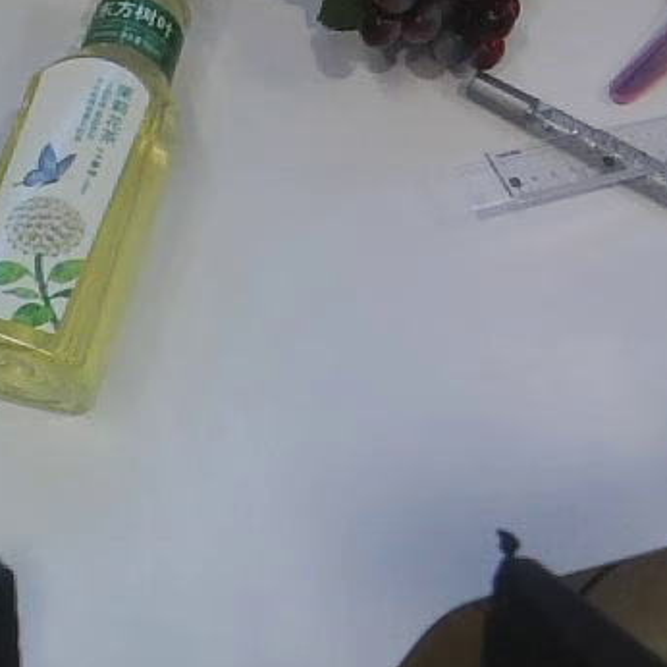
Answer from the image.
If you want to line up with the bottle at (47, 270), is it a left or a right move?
left
